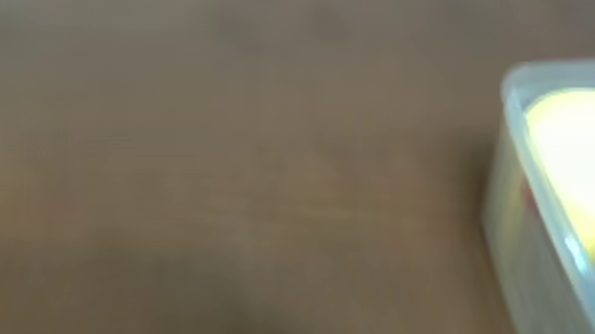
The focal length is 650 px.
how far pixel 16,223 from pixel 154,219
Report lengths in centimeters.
8.8cm.
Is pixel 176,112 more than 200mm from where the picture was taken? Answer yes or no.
Yes.
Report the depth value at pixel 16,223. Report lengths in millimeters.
390mm.
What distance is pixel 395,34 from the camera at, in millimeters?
546mm.
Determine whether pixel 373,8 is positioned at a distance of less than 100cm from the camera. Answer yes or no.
Yes.
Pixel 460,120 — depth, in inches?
18.5in.
